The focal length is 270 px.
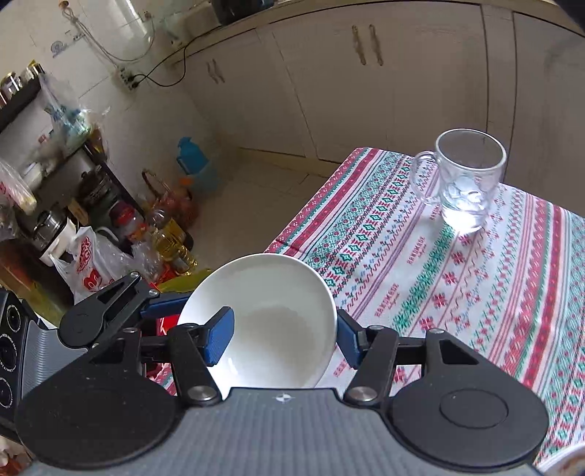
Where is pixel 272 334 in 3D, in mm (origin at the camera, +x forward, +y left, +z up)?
(158, 6, -49)

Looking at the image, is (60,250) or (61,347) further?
(60,250)

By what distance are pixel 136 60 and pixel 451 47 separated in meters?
1.54

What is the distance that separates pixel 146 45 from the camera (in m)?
1.09

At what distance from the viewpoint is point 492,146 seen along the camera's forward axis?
21.2 cm

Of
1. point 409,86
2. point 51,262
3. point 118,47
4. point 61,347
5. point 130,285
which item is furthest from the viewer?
point 118,47

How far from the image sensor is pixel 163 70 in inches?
49.02

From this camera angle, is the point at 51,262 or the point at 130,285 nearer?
the point at 130,285

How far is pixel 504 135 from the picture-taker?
553mm

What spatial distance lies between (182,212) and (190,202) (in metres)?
0.09

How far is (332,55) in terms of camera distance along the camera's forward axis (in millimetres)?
746

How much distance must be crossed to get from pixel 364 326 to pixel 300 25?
3.161ft

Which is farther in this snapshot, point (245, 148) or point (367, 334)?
point (245, 148)

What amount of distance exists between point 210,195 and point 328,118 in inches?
32.87

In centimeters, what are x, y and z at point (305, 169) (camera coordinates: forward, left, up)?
(137.1, -11.4, 42.5)

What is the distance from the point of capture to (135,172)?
139.8 cm

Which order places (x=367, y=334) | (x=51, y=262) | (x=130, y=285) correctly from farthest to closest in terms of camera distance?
1. (x=51, y=262)
2. (x=130, y=285)
3. (x=367, y=334)

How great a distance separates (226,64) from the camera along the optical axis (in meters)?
1.07

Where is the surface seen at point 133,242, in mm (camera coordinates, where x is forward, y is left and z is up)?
(1257, 776, 47)

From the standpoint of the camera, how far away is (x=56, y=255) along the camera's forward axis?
90.0cm

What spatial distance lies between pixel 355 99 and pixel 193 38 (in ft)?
3.21

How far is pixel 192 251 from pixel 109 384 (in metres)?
1.33

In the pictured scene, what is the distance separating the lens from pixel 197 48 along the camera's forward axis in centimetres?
103.7
